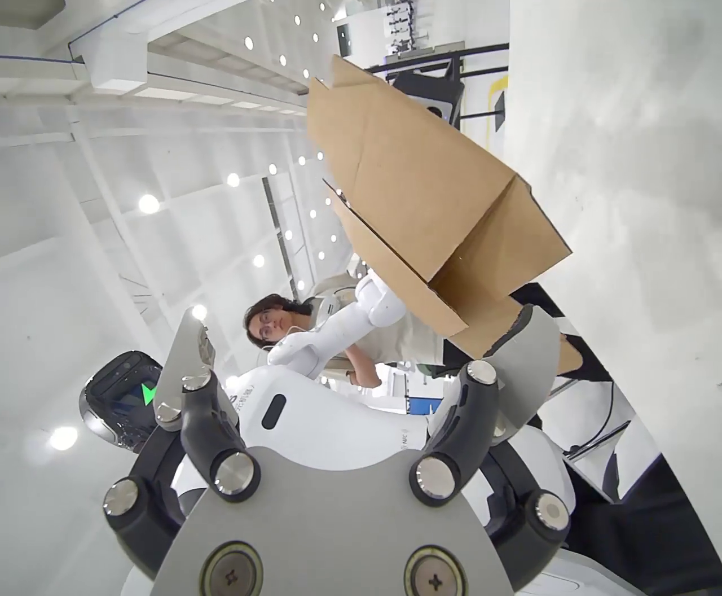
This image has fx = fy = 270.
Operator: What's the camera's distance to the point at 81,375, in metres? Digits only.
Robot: 2.524
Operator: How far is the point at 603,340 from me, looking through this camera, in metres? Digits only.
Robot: 0.294
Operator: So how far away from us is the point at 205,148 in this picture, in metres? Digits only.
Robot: 3.838
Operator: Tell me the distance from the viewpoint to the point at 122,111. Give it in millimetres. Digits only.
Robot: 2876
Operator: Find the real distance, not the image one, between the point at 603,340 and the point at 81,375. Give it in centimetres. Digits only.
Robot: 377.2
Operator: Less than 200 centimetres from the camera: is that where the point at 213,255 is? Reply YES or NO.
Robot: NO
